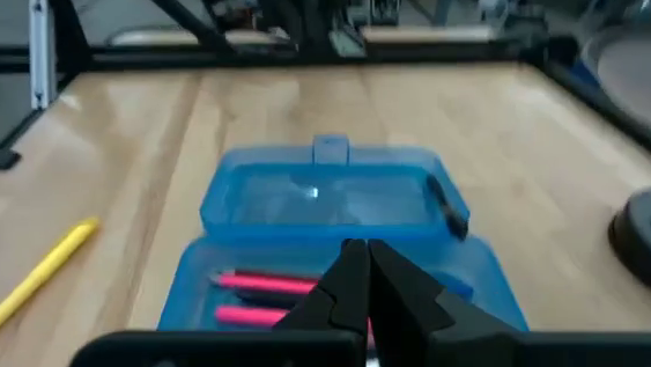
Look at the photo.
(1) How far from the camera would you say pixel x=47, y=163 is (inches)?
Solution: approx. 15.5 in
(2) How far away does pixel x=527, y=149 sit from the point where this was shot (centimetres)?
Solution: approx. 43.6 cm
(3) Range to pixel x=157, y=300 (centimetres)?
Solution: approx. 27.2 cm
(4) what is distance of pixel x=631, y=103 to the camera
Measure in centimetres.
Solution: approx. 21.5 cm
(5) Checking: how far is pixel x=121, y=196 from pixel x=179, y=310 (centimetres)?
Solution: approx. 15.1 cm
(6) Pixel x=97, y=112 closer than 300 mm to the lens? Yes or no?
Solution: no
